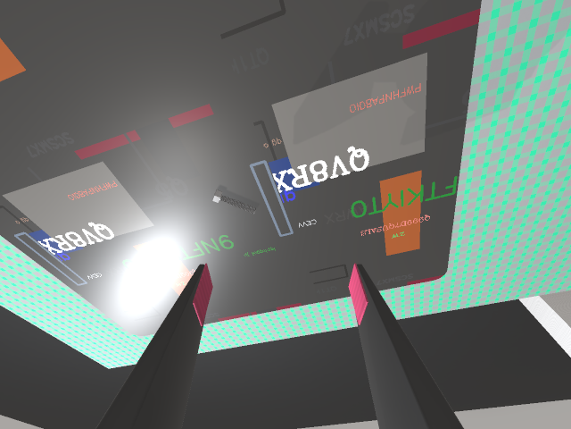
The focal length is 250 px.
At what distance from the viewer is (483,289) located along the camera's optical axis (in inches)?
11.27

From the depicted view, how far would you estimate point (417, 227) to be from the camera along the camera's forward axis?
22.7cm

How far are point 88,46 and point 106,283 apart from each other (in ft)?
0.746

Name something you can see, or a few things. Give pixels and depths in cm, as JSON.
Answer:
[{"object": "bolt", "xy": [232, 202], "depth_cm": 20.0}]

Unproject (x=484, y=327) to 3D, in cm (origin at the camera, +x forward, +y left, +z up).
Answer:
(204.1, -165.3, -93.6)

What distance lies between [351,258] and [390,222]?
54 mm

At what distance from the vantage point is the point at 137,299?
0.285 metres

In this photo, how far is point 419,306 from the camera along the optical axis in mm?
305

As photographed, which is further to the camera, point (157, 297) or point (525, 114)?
point (157, 297)

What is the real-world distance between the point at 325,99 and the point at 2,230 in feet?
0.986

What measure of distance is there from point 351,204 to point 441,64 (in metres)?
0.109

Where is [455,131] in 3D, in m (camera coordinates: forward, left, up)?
(0.175, -0.121, 0.059)

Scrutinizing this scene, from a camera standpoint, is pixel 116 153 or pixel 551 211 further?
pixel 551 211

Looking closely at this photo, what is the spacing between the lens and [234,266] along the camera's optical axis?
255 mm

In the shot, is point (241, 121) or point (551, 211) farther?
point (551, 211)

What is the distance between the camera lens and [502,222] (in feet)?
0.747

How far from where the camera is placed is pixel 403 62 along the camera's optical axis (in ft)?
0.490

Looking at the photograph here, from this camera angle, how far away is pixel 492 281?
27.9cm
